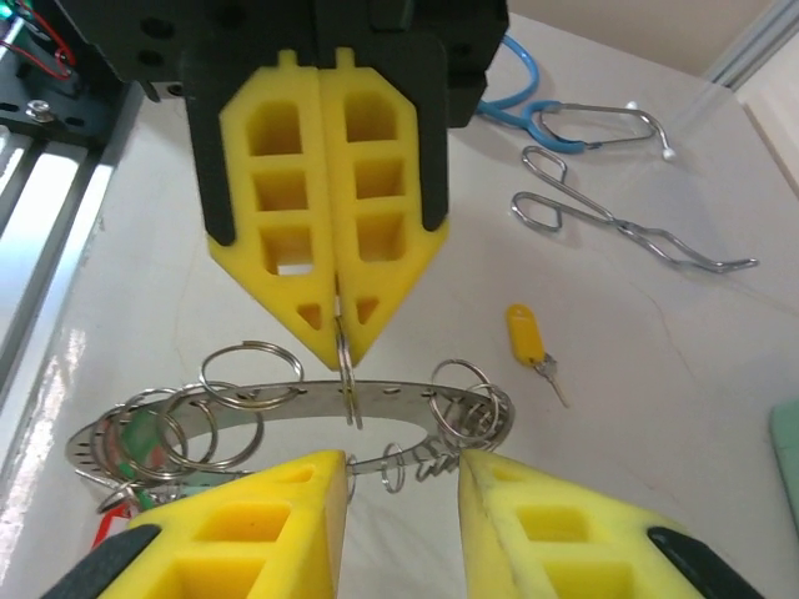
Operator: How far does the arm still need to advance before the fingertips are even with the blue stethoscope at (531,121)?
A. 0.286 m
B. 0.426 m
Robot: B.
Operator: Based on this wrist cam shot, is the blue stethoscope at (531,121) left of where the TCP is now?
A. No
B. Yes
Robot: A.
